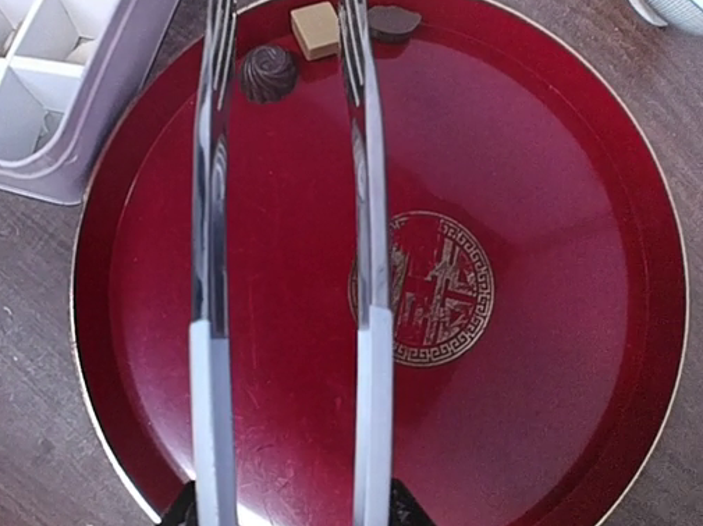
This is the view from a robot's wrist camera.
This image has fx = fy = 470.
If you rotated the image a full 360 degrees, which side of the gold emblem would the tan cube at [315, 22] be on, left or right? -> left
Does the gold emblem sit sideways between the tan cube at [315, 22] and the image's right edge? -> yes
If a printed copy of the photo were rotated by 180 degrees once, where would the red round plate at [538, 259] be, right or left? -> left
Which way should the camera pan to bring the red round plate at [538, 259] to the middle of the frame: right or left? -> right
